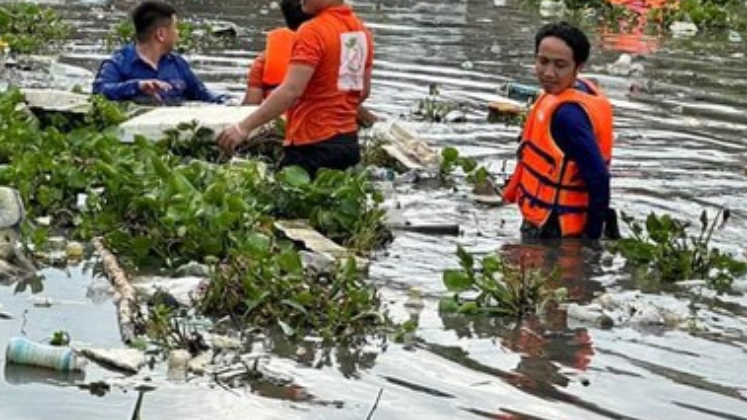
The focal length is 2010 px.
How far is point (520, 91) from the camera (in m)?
11.836
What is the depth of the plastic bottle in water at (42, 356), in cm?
632.4
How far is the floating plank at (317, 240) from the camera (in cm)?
774.6
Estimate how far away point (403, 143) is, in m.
9.750
